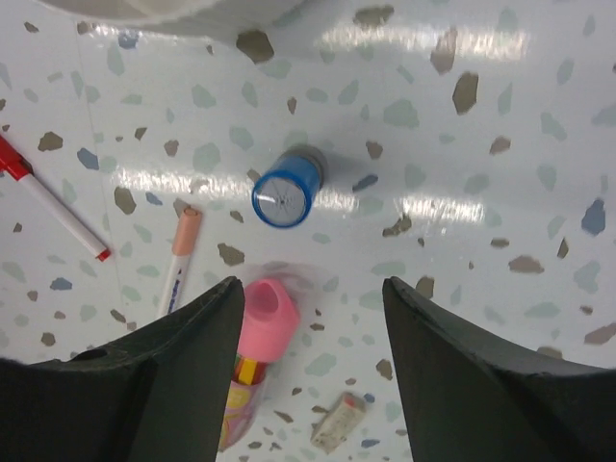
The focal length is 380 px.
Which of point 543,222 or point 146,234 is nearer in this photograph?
point 543,222

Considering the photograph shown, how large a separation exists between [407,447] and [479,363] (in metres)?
0.283

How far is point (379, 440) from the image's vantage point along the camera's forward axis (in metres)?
0.304

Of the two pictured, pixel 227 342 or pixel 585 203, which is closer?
pixel 227 342

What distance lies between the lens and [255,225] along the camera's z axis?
242 mm

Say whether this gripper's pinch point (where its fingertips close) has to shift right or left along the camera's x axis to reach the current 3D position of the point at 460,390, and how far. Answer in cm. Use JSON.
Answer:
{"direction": "right", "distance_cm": 3.0}

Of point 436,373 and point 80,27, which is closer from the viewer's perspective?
point 436,373

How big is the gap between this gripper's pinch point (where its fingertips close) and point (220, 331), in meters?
0.044

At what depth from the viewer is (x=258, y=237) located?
9.63 inches

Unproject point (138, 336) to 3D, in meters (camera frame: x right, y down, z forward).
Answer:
(-0.041, 0.023, 0.088)

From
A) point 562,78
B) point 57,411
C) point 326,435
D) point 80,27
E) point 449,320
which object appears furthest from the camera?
point 326,435

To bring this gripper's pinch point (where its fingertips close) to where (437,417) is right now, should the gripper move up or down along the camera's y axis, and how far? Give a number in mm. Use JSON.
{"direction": "down", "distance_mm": 24}

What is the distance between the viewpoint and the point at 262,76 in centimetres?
20.5

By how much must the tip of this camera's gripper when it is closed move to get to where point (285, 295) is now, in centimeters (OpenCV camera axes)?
(-1.7, 1.8, 8.2)

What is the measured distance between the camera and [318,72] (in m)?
0.200

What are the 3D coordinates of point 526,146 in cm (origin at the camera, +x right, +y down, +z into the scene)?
(11.3, -4.8, 20.1)

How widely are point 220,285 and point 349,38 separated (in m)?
0.142

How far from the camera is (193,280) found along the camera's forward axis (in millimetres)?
265

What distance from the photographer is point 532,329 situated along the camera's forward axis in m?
0.246

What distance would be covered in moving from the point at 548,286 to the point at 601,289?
0.101ft

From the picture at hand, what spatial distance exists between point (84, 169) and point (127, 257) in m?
0.064

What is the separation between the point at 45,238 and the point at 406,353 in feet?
0.886

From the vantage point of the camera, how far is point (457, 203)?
219mm

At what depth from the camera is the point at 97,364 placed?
0.064m

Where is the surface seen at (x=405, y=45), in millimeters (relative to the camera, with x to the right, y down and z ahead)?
(45, -96, 190)

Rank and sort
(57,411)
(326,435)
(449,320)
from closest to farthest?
(57,411), (449,320), (326,435)

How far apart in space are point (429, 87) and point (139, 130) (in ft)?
0.554
